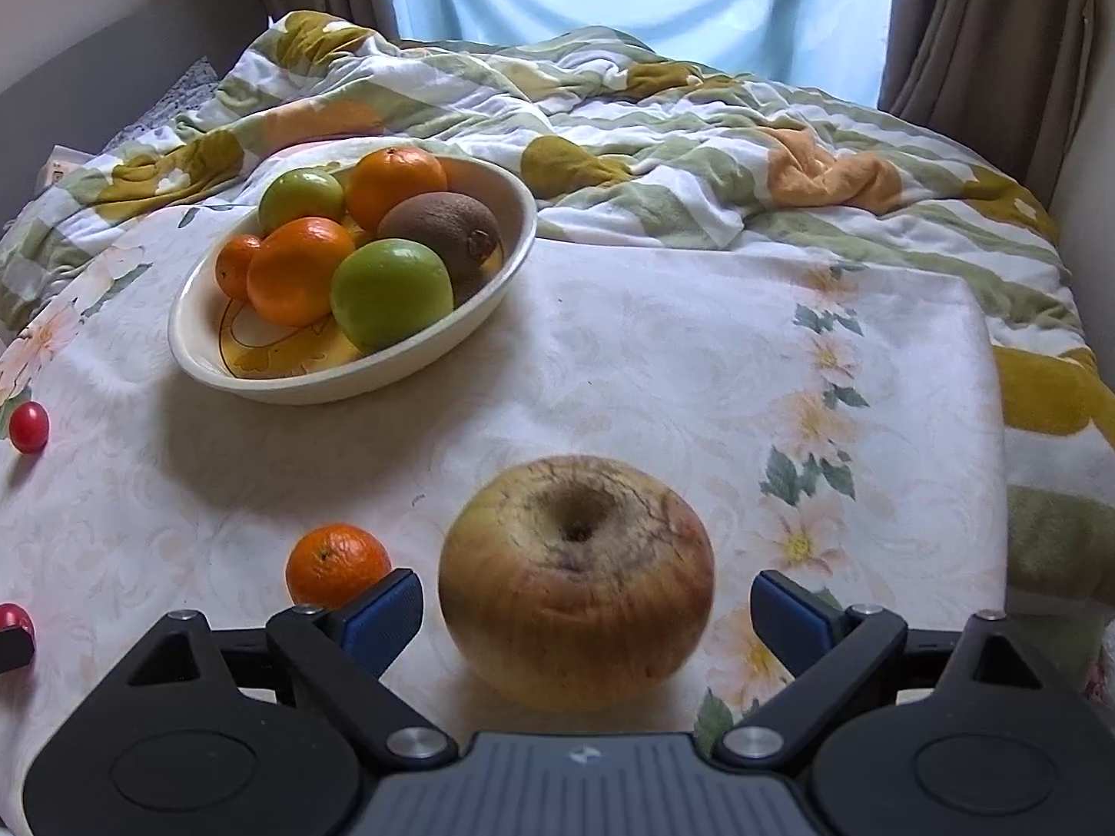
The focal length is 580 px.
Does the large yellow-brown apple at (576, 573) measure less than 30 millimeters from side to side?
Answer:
Nope
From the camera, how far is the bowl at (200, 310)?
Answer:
Around 248 millimeters.
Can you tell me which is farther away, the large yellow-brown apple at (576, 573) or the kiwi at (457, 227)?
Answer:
The kiwi is the farther one.
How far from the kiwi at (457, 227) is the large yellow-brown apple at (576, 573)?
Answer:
185 millimeters
